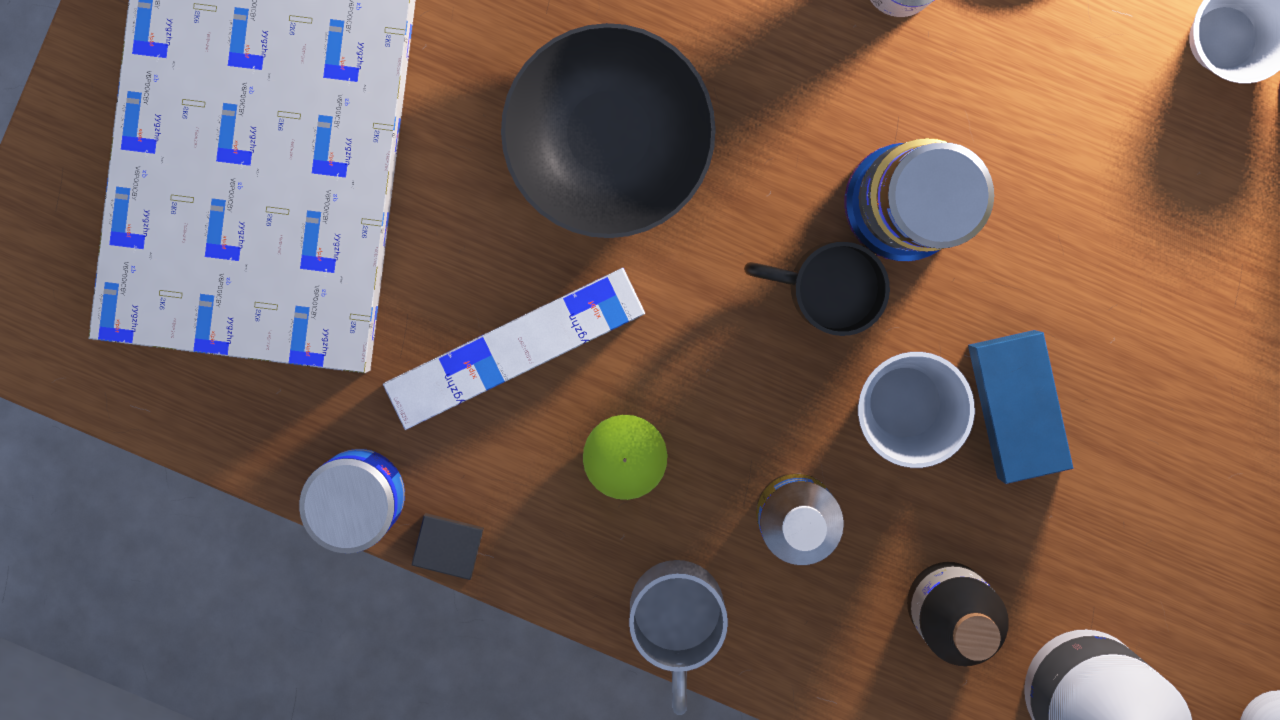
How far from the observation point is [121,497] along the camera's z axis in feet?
11.72

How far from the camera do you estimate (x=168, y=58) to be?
8.418ft

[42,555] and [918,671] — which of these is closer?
[918,671]

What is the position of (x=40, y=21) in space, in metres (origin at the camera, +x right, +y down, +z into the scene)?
(-0.590, -0.333, 3.555)

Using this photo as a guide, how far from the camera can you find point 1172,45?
103.17 inches

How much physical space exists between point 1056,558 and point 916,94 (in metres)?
0.35

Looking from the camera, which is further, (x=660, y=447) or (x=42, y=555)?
(x=42, y=555)

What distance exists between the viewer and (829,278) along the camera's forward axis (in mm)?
2622

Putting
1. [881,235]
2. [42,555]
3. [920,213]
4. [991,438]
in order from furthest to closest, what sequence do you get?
[42,555] → [991,438] → [881,235] → [920,213]

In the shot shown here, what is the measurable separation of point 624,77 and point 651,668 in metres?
0.43

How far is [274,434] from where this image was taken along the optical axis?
263.0cm

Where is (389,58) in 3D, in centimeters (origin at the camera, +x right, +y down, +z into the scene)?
(-17.8, -21.4, 256.6)

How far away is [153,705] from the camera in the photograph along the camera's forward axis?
356.2 cm

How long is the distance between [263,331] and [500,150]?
219mm

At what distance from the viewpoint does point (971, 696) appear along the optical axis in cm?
263.7

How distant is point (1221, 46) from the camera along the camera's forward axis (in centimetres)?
261.6

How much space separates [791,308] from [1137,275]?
9.95 inches
